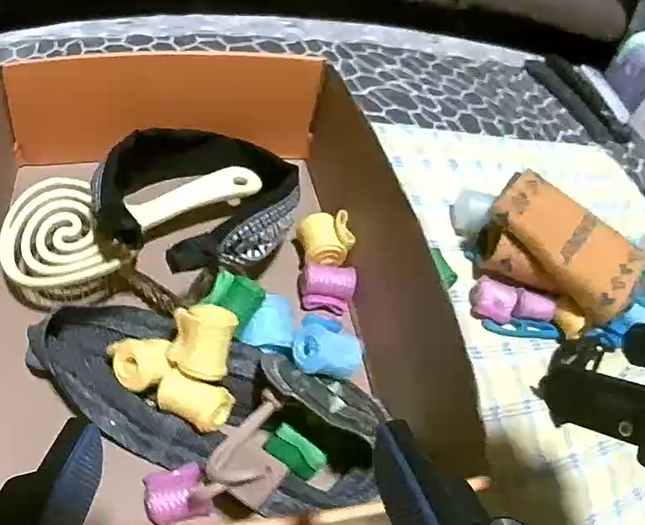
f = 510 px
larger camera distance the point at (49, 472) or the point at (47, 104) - The point at (47, 104)
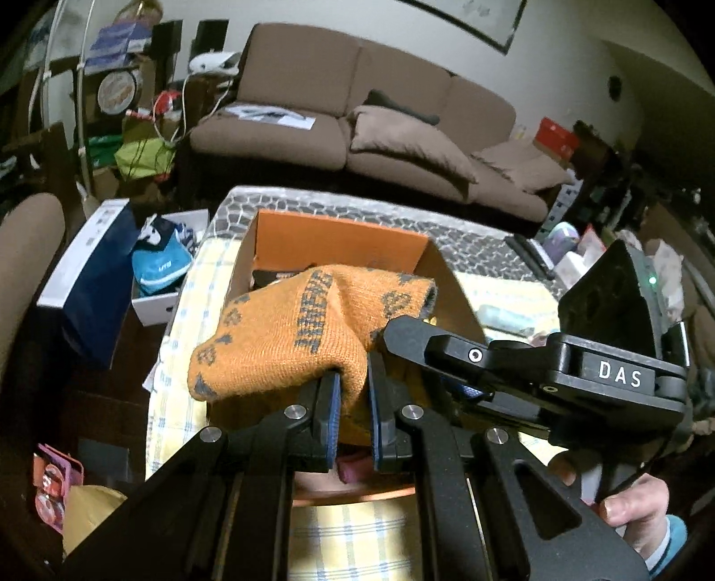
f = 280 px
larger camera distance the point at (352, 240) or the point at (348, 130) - The point at (348, 130)
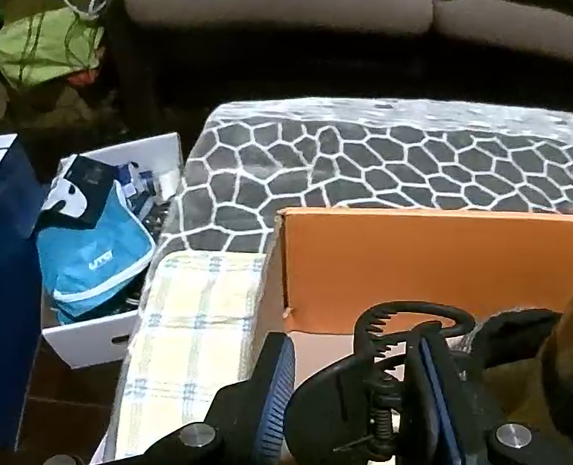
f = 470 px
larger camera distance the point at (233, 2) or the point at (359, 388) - The point at (233, 2)
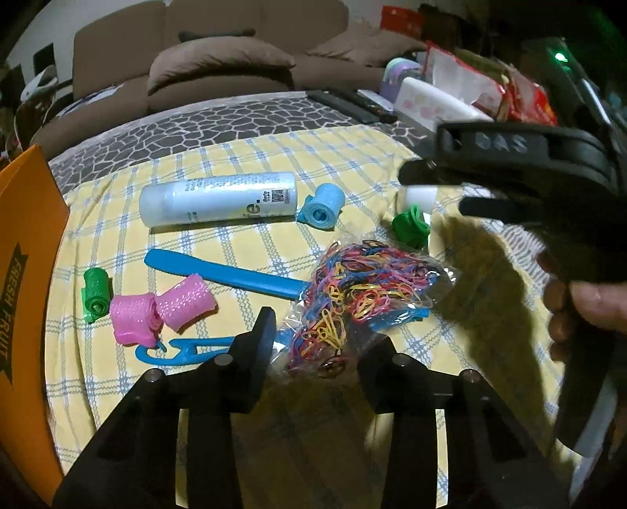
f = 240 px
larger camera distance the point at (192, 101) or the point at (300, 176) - The point at (192, 101)
